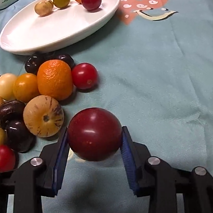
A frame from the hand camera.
Query: The dark red plum @ column 94, row 134 width? Answer in cm.
Result: Around 3.7 cm, I'd say.
Query: At what distance from the camera does the dark red plum @ column 94, row 134 appear? Answer in cm.
Result: It's about 9.7 cm away.
